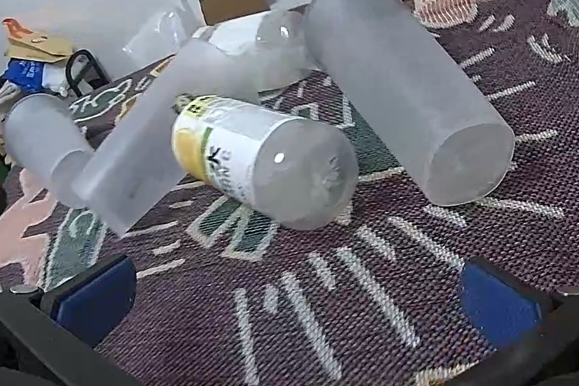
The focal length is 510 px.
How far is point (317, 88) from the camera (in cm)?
42.6
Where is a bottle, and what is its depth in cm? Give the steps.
Location: (288, 167)
Edge pixels: (250, 206), (275, 111)
Size in pixels = sqrt((275 - 250)^2 + (206 - 111)^2) = 98 px
Real size: about 5.6 cm
Depth = focal length * real size / size in pixels = 510 * 5.6 / 98 = 29.1 cm
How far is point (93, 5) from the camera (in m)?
1.867
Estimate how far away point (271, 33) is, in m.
0.418
